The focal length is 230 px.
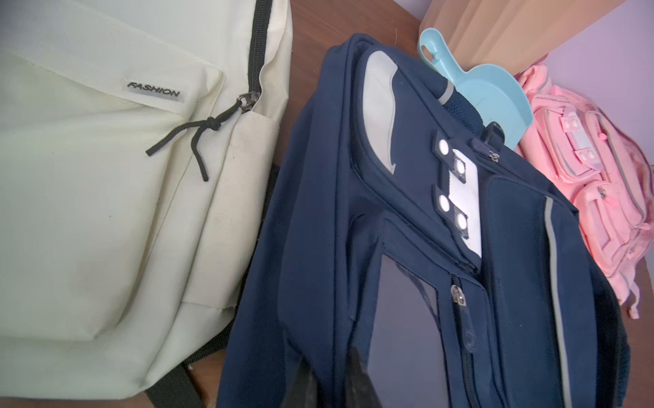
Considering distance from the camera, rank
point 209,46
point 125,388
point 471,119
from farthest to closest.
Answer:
point 471,119 → point 209,46 → point 125,388

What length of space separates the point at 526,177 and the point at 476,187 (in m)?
0.128

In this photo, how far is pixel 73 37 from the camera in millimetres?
163

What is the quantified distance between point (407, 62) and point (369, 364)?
0.842 ft

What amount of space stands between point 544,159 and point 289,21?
1.301ft

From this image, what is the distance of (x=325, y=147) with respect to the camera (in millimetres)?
122

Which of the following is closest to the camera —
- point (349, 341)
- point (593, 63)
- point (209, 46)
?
point (349, 341)

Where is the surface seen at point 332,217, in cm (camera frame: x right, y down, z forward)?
(0.3, 0.3, 10.2)

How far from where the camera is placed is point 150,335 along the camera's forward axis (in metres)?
0.141

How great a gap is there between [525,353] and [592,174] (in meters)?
0.352

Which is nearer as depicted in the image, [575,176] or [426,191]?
[426,191]

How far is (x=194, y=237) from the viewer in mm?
161

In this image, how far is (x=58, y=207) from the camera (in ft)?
0.449

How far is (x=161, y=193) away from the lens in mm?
163

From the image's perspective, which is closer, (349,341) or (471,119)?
(349,341)

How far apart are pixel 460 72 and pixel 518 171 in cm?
15.0

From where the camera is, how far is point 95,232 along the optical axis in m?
0.139

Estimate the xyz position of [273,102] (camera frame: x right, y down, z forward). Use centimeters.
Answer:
(-4.8, -9.2, 20.8)

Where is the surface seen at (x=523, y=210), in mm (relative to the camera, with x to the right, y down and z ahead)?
(214, 1, 248)

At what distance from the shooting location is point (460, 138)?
26.4 cm

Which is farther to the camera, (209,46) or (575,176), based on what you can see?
(575,176)

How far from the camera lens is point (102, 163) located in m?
0.151

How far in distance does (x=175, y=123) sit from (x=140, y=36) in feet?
0.252
